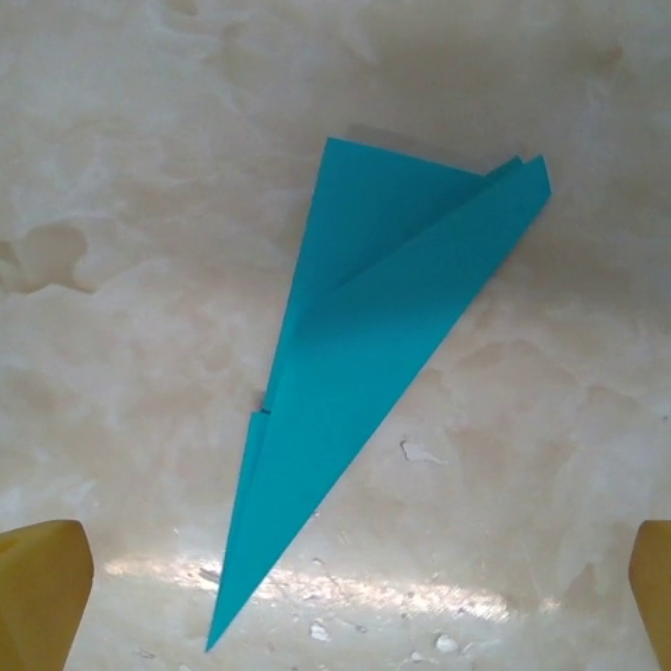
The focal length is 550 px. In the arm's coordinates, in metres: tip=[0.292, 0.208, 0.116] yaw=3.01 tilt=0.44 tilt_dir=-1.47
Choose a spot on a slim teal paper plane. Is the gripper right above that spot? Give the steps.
Slim teal paper plane: pixel (407, 236)
Where the gripper would land: (392, 432)
Error right in the picture ≈ 0.006 m
Error up in the picture ≈ 0.070 m
Picture right, in the arm's axes = (cos(yaw), sin(yaw)) = (cos(3.01), sin(3.01)) = (-0.991, 0.131)
Picture up, in the arm's axes = (-sin(yaw), cos(yaw)) = (-0.131, -0.991)
Move = error right × picture right + error up × picture up = 0.006 × (-0.991, 0.131) + 0.070 × (-0.131, -0.991) = (-0.015, -0.069) m
Target = tip + move = (0.292, 0.208) + (-0.015, -0.069) = (0.277, 0.139) m
Length of the move = √((-0.015)² + (-0.069)²) = 0.071 m
Lined up (within 0.02 m)? 0.071 ≥ 0.02, so no
